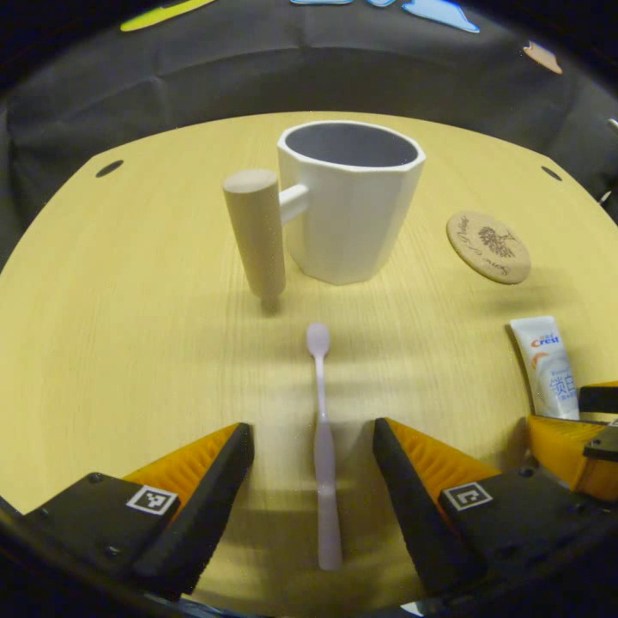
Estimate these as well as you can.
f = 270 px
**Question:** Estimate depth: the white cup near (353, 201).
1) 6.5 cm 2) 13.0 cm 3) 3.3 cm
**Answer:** 2

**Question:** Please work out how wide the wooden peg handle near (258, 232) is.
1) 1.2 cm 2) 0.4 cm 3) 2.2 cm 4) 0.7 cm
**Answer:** 3

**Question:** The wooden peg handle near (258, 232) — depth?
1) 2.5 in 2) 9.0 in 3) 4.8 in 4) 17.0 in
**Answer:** 3

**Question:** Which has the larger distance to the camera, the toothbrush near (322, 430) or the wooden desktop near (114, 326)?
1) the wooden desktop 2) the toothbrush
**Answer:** 1

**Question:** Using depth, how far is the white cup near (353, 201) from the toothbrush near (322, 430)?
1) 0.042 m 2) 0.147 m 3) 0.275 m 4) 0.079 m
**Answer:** 2

